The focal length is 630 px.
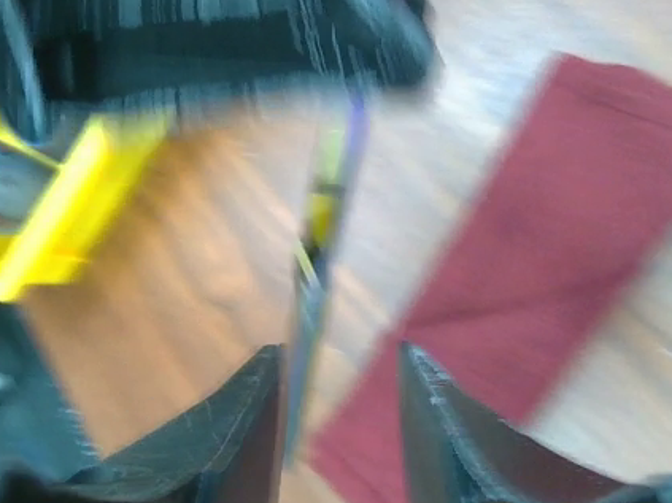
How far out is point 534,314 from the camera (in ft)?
0.94

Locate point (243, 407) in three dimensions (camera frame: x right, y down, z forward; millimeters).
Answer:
(-15, 26, 103)

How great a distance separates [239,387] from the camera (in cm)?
11.3

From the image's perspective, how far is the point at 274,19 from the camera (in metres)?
0.12

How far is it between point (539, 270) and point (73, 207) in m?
0.30

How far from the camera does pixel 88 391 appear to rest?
0.46 metres

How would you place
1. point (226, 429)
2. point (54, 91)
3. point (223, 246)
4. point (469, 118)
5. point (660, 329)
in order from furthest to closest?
1. point (223, 246)
2. point (469, 118)
3. point (660, 329)
4. point (54, 91)
5. point (226, 429)

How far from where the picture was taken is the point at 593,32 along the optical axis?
12.39 inches

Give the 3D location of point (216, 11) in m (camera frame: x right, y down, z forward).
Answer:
(-0.021, -0.043, 0.114)

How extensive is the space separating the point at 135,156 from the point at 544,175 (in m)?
0.28

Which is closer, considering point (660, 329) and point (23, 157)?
point (660, 329)

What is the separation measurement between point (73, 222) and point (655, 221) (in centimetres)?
36.4

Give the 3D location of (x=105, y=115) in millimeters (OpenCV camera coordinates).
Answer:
(-43, -26, 119)

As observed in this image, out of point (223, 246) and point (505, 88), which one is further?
point (223, 246)

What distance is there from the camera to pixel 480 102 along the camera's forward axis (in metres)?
0.34

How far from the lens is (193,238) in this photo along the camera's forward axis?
42.8cm

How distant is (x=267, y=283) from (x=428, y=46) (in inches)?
11.09

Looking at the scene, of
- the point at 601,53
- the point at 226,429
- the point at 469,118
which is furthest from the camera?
the point at 469,118

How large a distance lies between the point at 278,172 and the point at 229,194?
0.133ft

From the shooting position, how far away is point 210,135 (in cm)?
43.0

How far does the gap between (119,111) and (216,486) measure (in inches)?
2.96

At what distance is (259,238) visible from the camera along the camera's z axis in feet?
1.32

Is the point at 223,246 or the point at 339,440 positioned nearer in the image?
the point at 339,440
